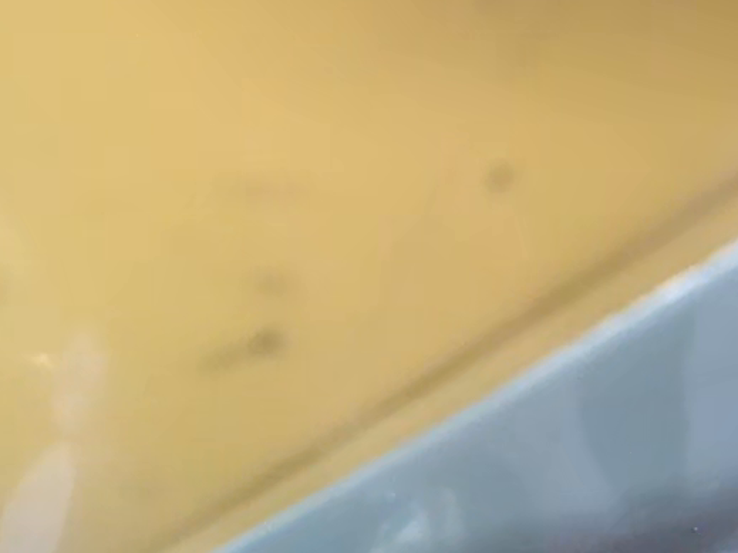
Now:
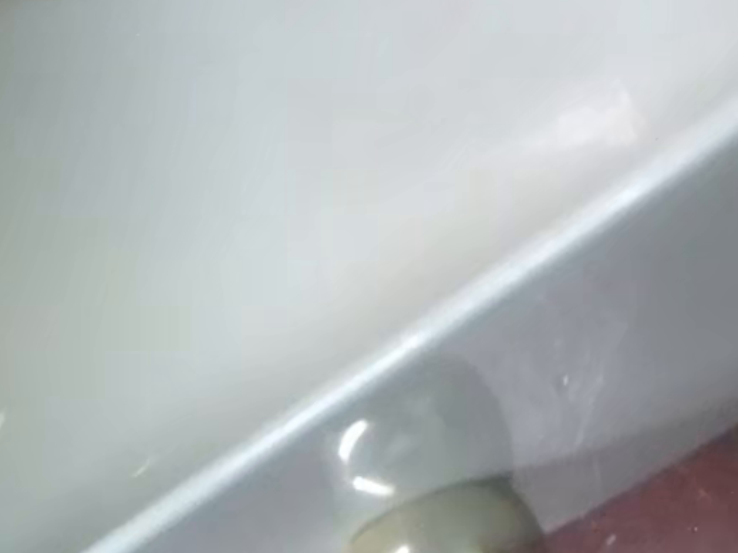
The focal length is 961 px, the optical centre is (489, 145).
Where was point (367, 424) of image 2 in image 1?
moved
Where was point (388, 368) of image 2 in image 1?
moved
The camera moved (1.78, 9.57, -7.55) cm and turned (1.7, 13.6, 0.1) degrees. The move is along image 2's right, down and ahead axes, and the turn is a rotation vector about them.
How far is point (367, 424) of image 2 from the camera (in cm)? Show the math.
In image 1: it moved, so can't triangulate
Depth by eye ≈ 7.8 cm
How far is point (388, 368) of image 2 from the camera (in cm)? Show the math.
In image 1: it moved, so can't triangulate
Depth by eye ≈ 7.1 cm
